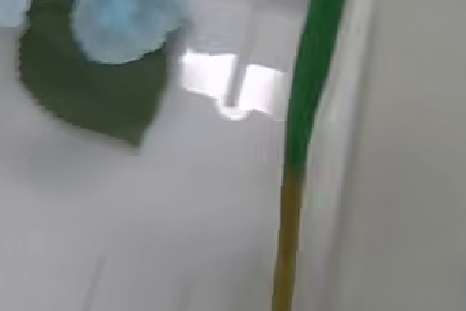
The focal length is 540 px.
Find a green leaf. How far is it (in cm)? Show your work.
Pixel: (49, 60)
Endpoints: (23, 33), (157, 108)
Span in the image = √((157 − 23)² + (108 − 33)²) = 154 px
Physical span ≈ 9.4 cm
Depth = focal length × physical span ÷ span in the image = 540 × 9.4 ÷ 154 = 33.0 cm
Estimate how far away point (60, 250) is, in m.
0.294
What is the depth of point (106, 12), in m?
0.265
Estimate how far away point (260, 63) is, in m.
0.340
